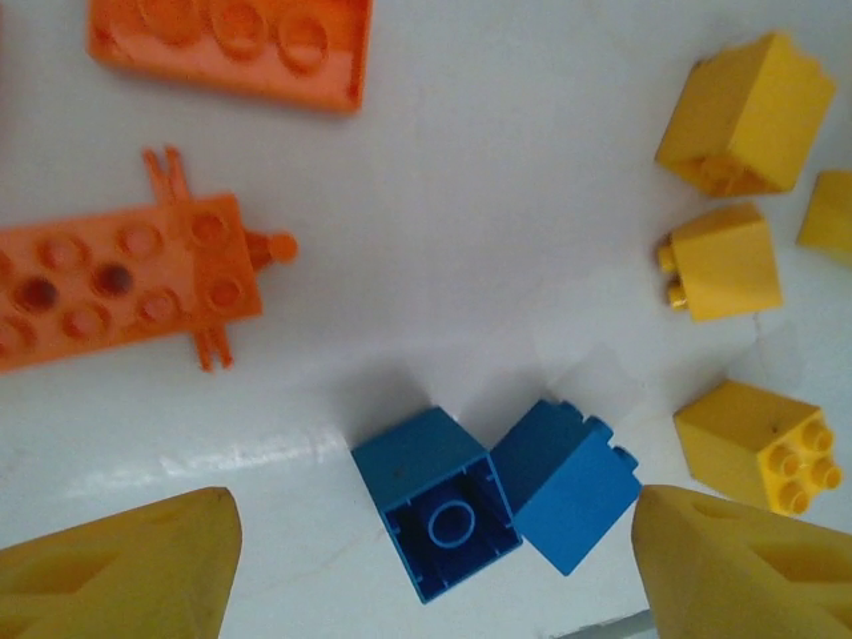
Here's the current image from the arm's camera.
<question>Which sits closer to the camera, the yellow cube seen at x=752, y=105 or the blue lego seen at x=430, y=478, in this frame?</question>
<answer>The blue lego</answer>
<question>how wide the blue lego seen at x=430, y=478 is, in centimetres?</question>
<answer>~3 cm</answer>
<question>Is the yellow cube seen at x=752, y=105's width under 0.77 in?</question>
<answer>No</answer>
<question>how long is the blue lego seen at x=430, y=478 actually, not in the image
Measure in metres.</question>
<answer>~0.05 m</answer>
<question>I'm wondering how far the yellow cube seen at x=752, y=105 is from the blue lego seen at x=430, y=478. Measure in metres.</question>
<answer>~0.15 m</answer>
